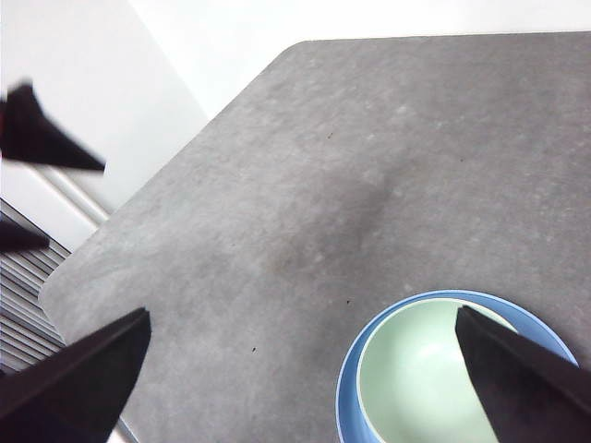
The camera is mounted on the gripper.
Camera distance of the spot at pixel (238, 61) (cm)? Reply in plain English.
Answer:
Measured from the camera, the spot at pixel (238, 61) is 118.5 centimeters away.
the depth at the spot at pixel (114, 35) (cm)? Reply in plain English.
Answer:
The spot at pixel (114, 35) has a depth from the camera of 123.0 centimeters.
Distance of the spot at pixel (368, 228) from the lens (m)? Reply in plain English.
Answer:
The estimated depth of the spot at pixel (368, 228) from the camera is 0.530 meters.
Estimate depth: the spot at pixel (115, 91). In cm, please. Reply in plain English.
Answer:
From the viewpoint of this photo, the spot at pixel (115, 91) is 129.3 centimeters away.
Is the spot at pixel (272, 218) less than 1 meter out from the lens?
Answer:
Yes
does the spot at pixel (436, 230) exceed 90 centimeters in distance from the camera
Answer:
No
